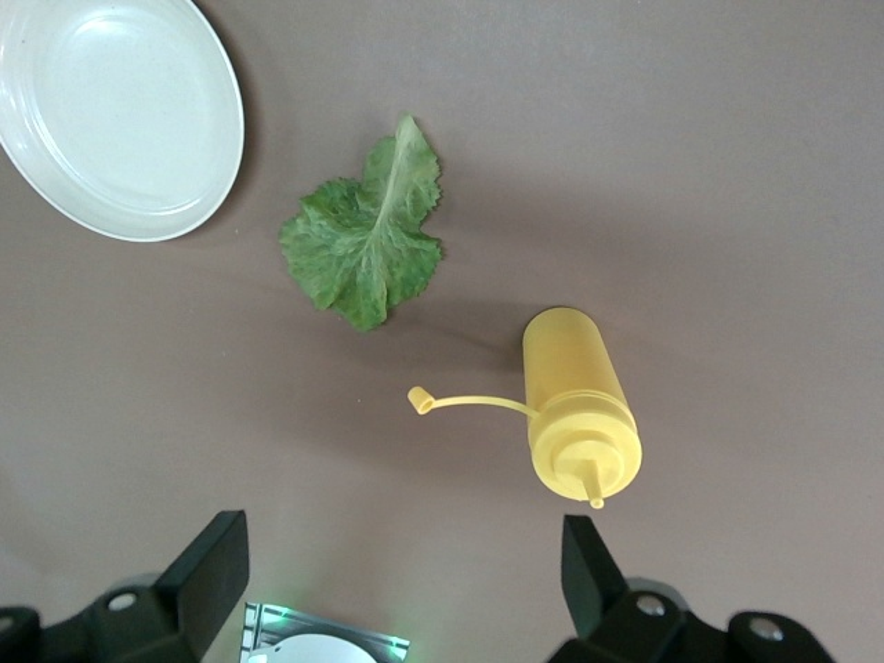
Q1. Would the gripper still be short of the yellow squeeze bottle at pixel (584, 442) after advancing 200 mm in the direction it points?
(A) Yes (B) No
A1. B

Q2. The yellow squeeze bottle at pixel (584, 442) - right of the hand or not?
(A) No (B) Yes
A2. B

